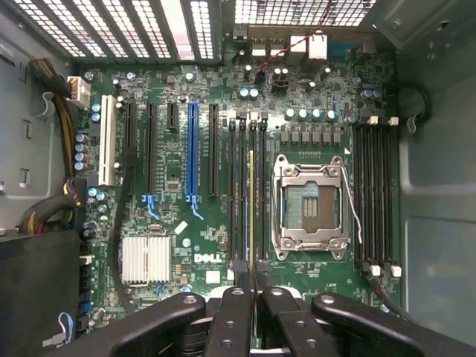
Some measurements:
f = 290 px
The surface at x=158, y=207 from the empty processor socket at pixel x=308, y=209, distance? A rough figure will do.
147 mm.

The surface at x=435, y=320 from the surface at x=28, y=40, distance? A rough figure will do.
405 mm.

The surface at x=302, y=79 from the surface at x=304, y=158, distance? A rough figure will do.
80 mm.

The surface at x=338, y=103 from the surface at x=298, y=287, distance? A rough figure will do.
189 mm.

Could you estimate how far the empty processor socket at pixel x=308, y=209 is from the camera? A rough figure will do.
286 mm.

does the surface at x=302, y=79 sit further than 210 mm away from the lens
Yes.

